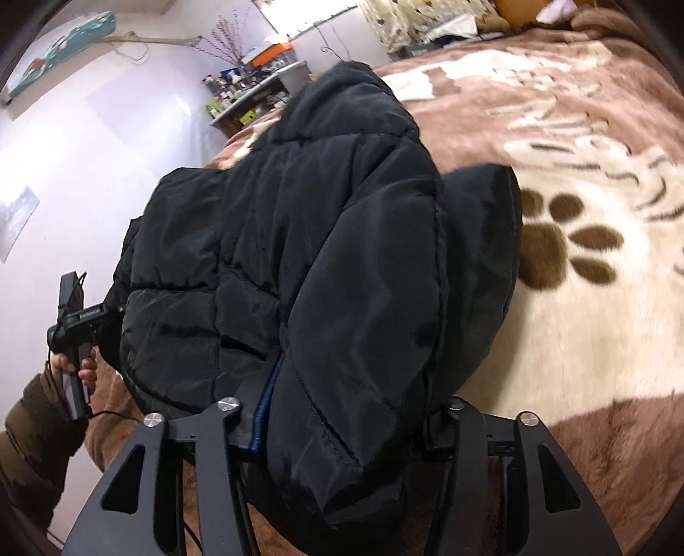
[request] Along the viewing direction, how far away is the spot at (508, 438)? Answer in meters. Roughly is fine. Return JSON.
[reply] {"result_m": 0.06}
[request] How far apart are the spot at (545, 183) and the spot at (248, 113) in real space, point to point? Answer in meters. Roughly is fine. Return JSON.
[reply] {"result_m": 1.97}
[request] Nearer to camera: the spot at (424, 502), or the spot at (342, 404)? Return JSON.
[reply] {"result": "spot at (342, 404)"}
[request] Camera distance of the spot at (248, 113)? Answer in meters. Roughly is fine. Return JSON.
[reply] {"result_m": 1.51}
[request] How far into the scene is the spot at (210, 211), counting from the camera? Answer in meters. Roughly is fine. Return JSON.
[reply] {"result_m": 0.18}
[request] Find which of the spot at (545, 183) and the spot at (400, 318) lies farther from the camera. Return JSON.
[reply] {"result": "spot at (545, 183)"}
